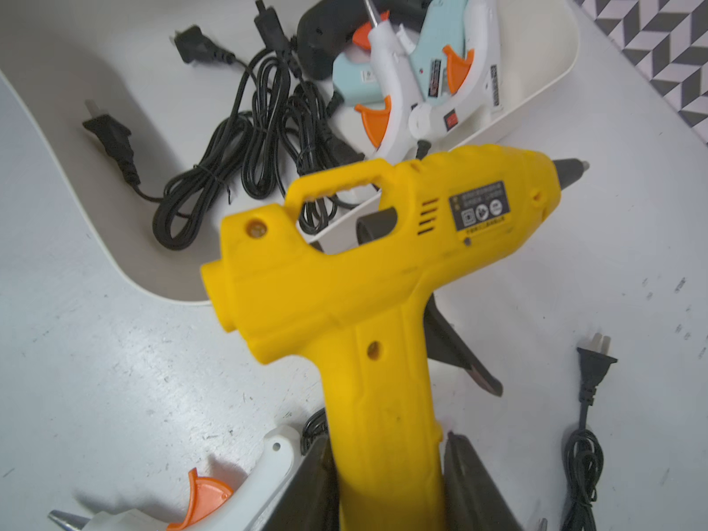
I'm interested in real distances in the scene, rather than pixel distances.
- Determine the distance from the point at (x=218, y=63) to the point at (x=497, y=460).
- 38.9 cm
- From where the camera stands, is the point at (x=396, y=71) or the point at (x=565, y=311) closer?
- the point at (x=396, y=71)
- Give me the range from the camera to the point at (x=149, y=303).
- 21.9 cm
